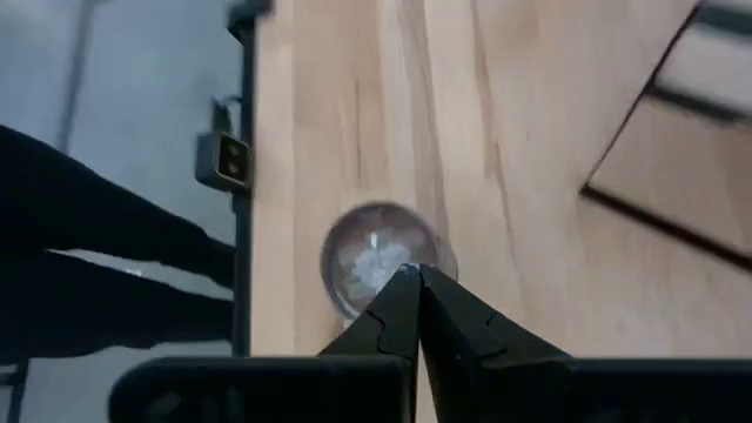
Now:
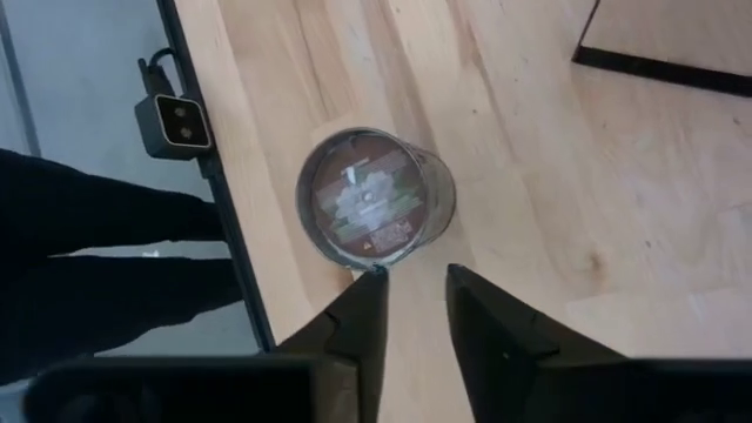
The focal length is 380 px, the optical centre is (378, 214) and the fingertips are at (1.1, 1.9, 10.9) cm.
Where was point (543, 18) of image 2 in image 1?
[560, 153]
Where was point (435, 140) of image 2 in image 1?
[449, 230]
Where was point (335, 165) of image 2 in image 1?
[361, 229]
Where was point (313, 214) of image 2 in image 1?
[331, 266]
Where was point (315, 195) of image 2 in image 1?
[337, 250]
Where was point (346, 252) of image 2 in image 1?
[350, 307]
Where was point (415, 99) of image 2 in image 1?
[439, 192]
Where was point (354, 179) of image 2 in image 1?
[375, 245]
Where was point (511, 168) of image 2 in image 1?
[510, 271]
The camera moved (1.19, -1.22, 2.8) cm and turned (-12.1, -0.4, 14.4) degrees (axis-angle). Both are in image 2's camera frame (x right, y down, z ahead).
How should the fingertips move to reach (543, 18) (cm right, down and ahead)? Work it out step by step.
Match in image 1: (560, 153)
Lens distortion: small
Corrected for the turn = (560, 153) rotated by (12.1, 0.4, -14.4) degrees = (544, 18)
Parallax in x = 544 - 543 = 1 px, too small to triangulate
Depth: about 24.4 cm
Right of the camera: about 10.7 cm
Down from the camera: about -12.7 cm
From the fingertips = (right, down, depth) - fingertips = (10.7, -12.7, 24.4) - (1.1, 1.9, 10.9) = (9.6, -14.6, 13.5) cm
If I closed now, would that point be between the fingertips? no
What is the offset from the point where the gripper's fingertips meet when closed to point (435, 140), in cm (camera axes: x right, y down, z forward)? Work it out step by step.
Match in image 1: (449, 230)
Lens distortion: small
Corrected for the turn = (449, 230) rotated by (12.1, 0.4, -14.4) degrees = (445, 131)
Parallax in x = 445 - 435 = 10 px
Pixels from centre = 445 - 378 = 67 px
Depth = (focal length * move right - pixels from centre * move ahead) / parallax = (380 * 1.19 - 67 * 2.8) / 10 = (452.2 - 187.6) / 10 = 264.6 / 10 = 26.5 cm
Right of the camera = (x - centre x) * depth / focal length = (435 - 378) * 26.5 / 380 = 4.0 cm
Down from the camera = (y - centre y) * depth / focal length = (140 - 214) * 26.5 / 380 = -5.2 cm
From the fingertips = (right, down, depth) - fingertips = (4.0, -5.2, 26.5) - (1.1, 1.9, 10.9) = (2.9, -7.1, 15.6) cm
If I closed now, would that point be between the fingertips? no
